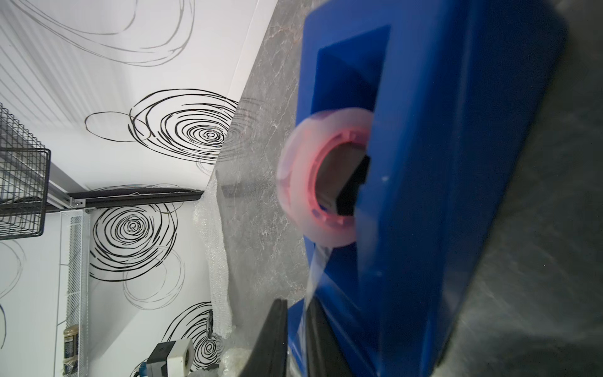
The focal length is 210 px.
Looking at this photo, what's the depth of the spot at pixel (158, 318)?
About 74.1 cm from the camera.
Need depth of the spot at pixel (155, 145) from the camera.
The spot at pixel (155, 145) sits about 55.8 cm away.
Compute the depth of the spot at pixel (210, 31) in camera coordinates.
The depth is 30.3 cm.
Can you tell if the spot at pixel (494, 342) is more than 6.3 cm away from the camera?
Yes
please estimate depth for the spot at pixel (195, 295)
It's roughly 80.9 cm from the lens.
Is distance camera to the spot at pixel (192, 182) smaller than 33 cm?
No
